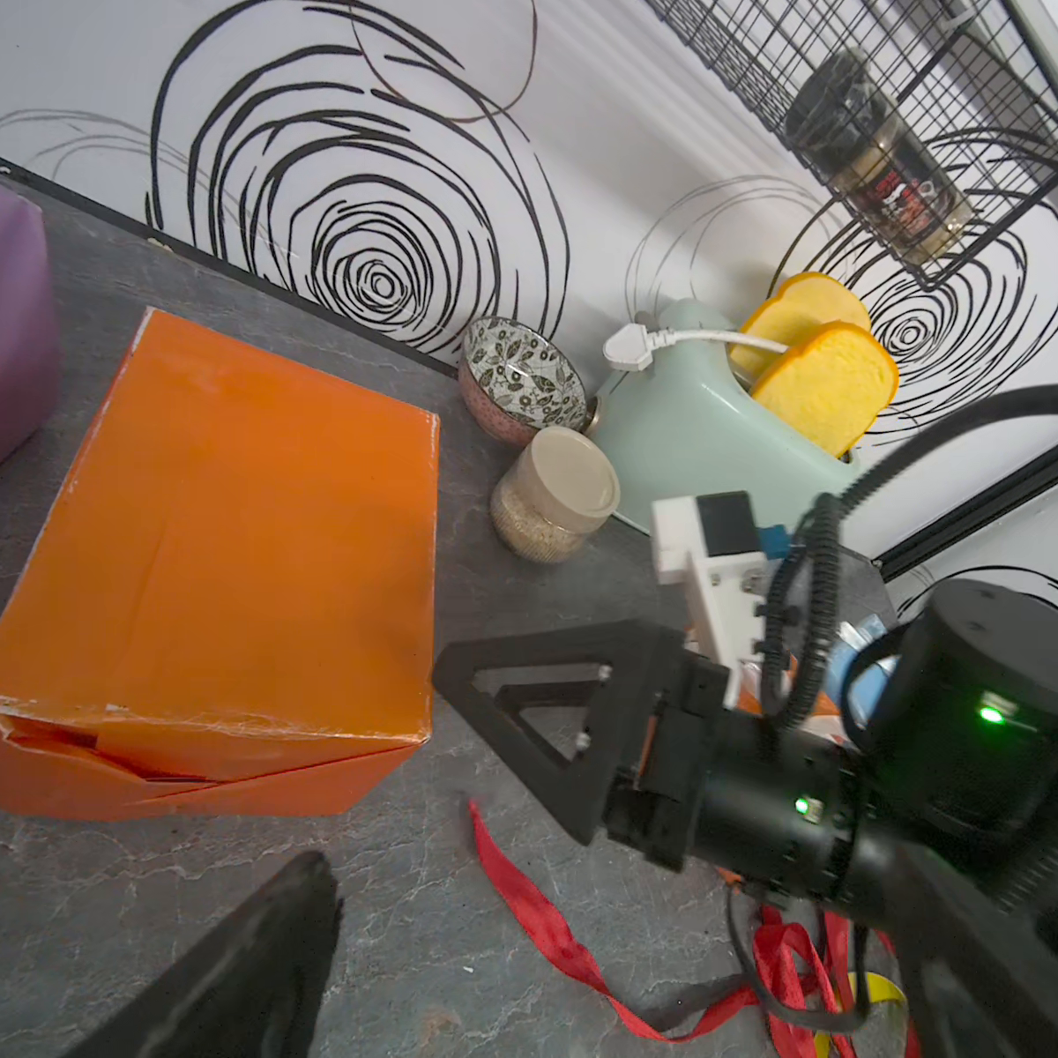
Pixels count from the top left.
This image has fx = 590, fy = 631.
How far into the scene is the jar seen at 557,490, counting from the camera? Tell me briefly.
Answer: The depth of the jar seen at 557,490 is 418 mm.
Judging by the image, how wide do you think the jar seen at 557,490 is? Answer in a sentence.
Answer: To grasp the jar seen at 557,490, the gripper must open about 98 mm.
Which one is less deep in the scene, the small orange paper-wrapped box or the patterned bowl? Answer in a sentence.
Answer: Checking the small orange paper-wrapped box against the patterned bowl, the one with less depth is the small orange paper-wrapped box.
